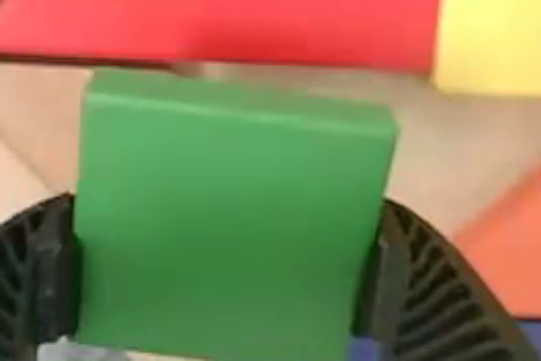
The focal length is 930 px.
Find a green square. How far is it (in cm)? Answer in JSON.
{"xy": [230, 199], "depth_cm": 11.4}
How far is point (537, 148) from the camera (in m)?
0.154
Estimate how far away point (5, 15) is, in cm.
14.2
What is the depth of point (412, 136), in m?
0.153
